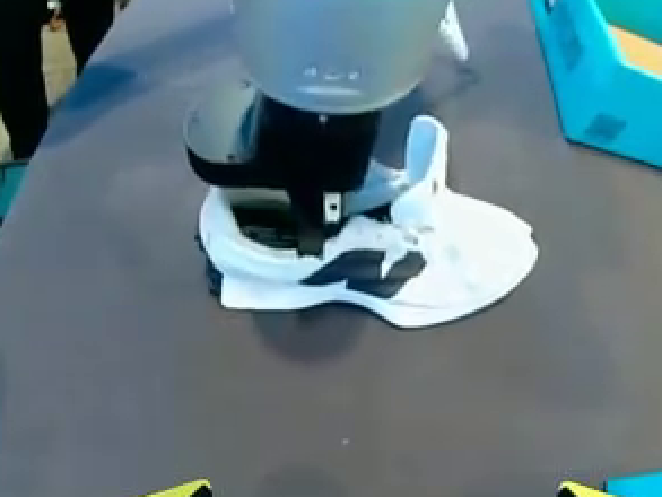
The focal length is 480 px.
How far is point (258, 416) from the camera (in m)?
0.374
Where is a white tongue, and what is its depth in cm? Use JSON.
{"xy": [412, 204], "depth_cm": 34.3}
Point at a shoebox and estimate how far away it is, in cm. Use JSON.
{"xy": [654, 89], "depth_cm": 43.5}
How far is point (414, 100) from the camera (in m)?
0.525
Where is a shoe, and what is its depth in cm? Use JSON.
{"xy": [428, 265], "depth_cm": 37.8}
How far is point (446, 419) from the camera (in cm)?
39.7
